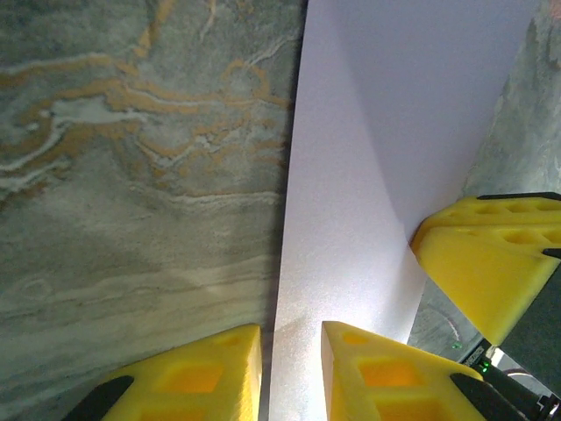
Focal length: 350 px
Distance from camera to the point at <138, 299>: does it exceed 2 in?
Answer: yes
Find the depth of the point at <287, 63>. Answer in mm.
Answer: 63 mm or so.
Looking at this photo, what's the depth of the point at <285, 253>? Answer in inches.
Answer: 3.4 in from the camera.
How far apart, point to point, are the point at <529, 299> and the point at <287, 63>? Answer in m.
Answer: I'd say 0.102 m.
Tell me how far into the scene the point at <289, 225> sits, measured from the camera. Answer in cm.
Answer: About 8.2 cm from the camera.
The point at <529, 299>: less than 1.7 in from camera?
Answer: no
